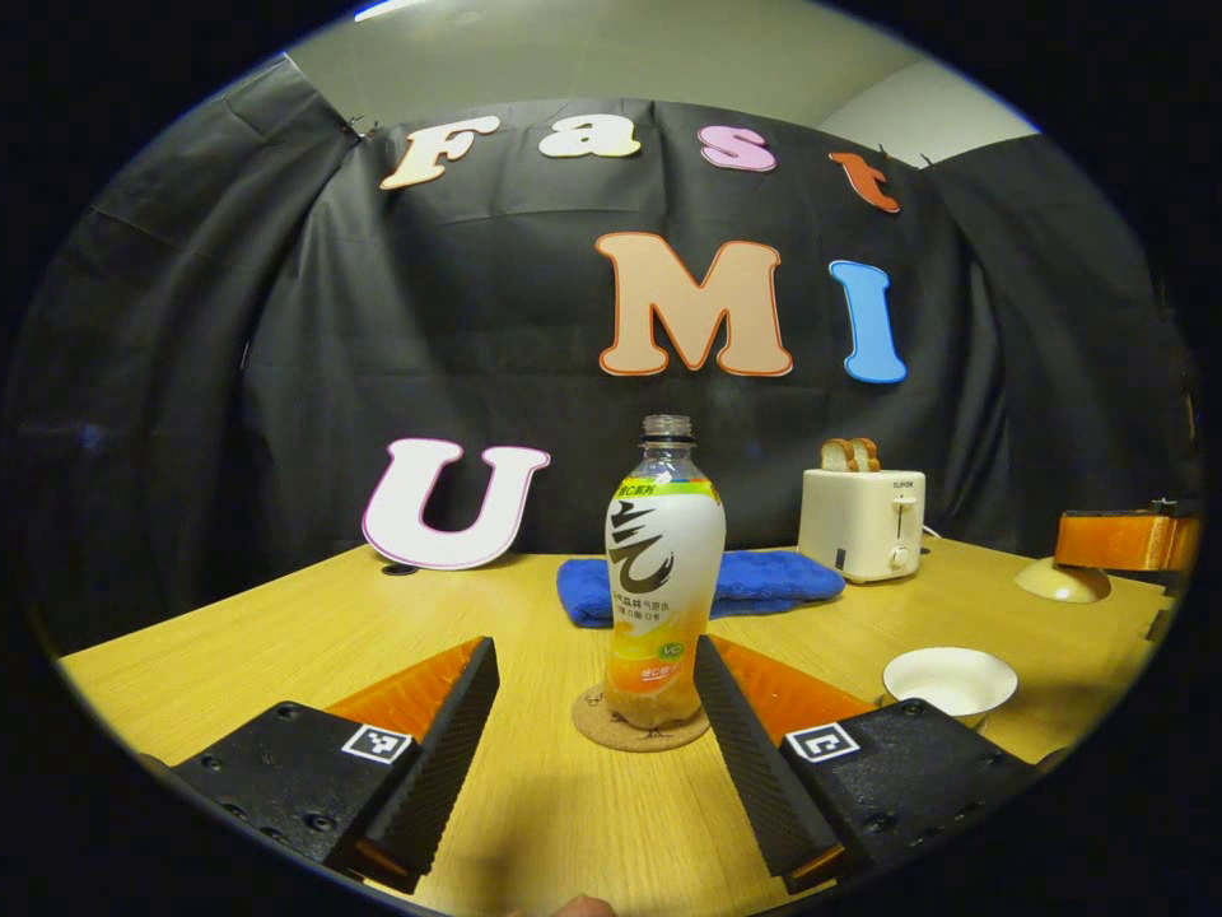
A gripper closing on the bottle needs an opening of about 5.3 cm.
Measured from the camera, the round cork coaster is 19.5 cm away.
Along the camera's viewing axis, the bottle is 18.1 cm out.
